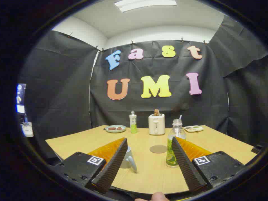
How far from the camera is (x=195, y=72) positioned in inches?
32.14

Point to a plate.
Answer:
(115, 128)

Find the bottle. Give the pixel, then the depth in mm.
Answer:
[171,156], 211 mm

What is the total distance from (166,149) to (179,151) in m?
0.369

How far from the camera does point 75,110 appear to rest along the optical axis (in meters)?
0.947

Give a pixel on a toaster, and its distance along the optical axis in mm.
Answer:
(156, 124), 622 mm

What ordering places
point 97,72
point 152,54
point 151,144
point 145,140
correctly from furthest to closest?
point 97,72 → point 152,54 → point 145,140 → point 151,144

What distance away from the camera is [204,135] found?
0.426 m

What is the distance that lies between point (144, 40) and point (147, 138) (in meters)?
1.593

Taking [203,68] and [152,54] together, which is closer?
[203,68]

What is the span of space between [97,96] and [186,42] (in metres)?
1.598

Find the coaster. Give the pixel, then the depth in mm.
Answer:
[158, 149], 390 mm

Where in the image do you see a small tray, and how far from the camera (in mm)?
(193, 128), 582 mm

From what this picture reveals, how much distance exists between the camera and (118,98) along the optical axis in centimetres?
107.0

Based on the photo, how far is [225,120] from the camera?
1.820 ft

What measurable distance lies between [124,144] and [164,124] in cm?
58.0

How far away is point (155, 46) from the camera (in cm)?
105.1

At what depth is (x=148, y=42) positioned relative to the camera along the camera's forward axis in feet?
3.583

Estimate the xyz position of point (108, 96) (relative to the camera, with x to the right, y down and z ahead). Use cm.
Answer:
(-32.2, -5.9, 110.8)

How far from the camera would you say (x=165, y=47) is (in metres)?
1.004

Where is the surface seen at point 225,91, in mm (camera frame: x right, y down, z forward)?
(1014, -125, 606)

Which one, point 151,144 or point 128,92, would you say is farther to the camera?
point 128,92

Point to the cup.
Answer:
(129, 161)
